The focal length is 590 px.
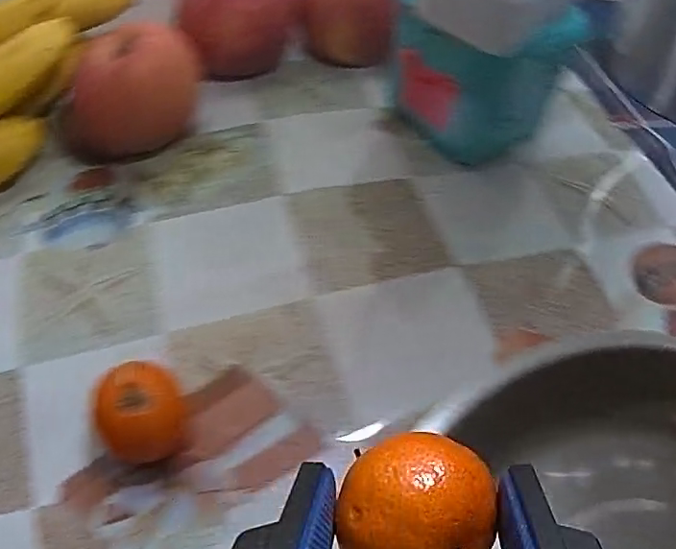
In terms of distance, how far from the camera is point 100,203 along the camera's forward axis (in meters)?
0.28

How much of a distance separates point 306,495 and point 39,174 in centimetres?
26.5

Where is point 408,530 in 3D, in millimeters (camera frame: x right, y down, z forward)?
(13, 48, 103)

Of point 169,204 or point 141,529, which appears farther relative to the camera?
point 169,204

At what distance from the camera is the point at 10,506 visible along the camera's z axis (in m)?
0.19

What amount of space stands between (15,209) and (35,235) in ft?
0.09

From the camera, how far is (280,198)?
11.06 inches

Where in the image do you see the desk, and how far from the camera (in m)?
[14, 273], 0.250 m

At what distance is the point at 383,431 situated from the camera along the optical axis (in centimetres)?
21.5

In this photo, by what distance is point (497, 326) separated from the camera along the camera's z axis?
24.3 cm

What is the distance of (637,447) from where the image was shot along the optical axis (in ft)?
0.69

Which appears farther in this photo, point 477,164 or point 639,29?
point 639,29

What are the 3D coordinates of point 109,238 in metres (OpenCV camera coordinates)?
(-0.107, -0.018, 0.263)

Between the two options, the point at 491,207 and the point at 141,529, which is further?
the point at 491,207

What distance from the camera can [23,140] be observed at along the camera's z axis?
27.3cm

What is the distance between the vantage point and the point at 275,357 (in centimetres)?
23.2

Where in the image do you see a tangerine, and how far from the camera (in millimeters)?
(416, 514), 103 millimeters

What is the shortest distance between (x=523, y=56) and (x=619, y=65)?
0.581ft

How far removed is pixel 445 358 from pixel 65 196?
20.3 cm
